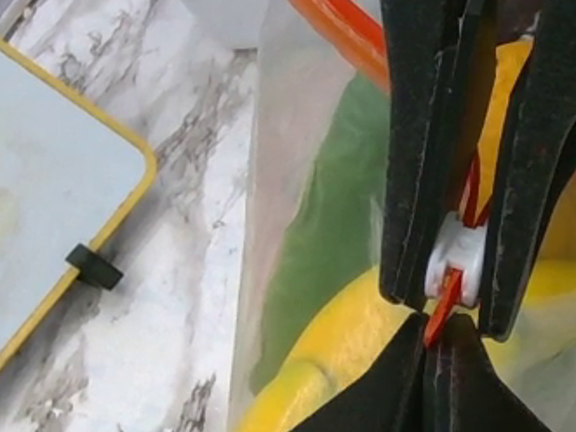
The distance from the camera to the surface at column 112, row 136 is 50.1 centimeters.
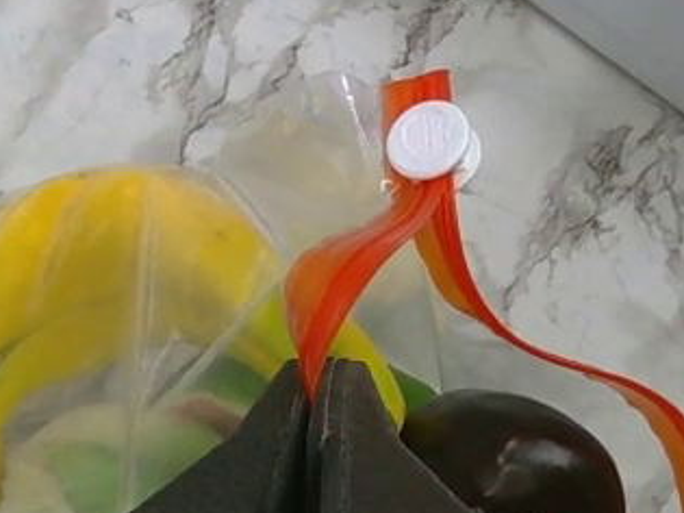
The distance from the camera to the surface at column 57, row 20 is 42.9 centimeters.
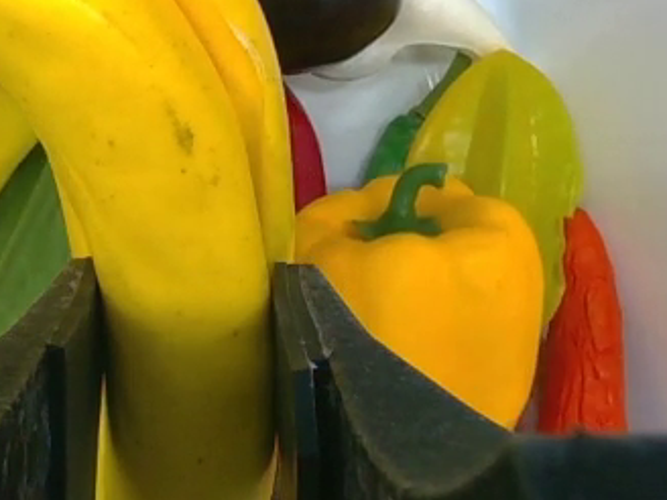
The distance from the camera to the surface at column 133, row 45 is 10.8 centimeters.
